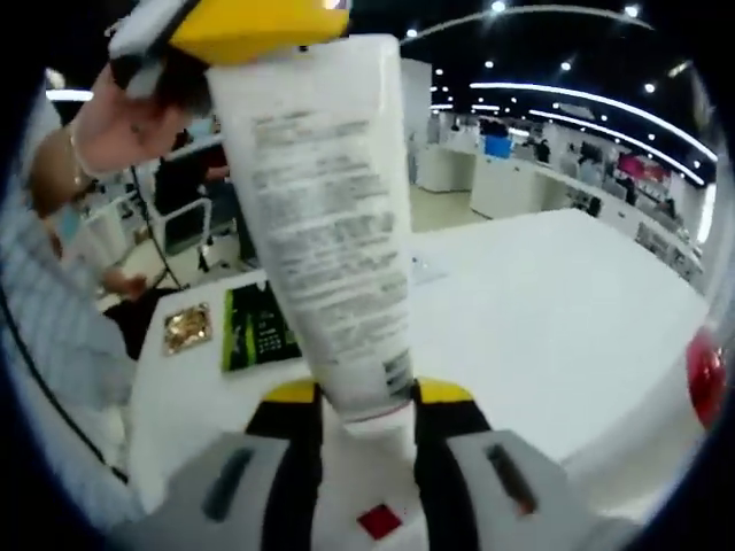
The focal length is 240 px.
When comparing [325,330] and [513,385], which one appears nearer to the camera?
[325,330]

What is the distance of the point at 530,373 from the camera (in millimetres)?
149

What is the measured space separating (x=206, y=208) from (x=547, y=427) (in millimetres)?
1408

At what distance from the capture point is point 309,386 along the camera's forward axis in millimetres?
95

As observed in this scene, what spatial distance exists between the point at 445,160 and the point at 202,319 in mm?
3527

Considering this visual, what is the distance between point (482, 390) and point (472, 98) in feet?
19.727

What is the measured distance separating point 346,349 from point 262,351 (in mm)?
134

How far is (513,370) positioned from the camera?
0.155 metres

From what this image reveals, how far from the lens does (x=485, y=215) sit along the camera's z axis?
2.518m

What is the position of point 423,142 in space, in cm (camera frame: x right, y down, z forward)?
(85.5, -206.5, 332.5)

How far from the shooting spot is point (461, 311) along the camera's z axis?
8.56 inches

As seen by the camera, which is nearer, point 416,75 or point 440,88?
point 416,75

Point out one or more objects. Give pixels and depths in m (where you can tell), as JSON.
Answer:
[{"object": "tabletop", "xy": [541, 333], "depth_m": 0.182}, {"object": "white tube", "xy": [324, 229]}]

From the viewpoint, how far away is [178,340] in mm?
179

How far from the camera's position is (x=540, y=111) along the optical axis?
345.0 cm

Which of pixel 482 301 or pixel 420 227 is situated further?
pixel 420 227

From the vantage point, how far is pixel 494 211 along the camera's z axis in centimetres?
237.4

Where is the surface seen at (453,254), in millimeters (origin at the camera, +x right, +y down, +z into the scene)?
(114, -26, 312)
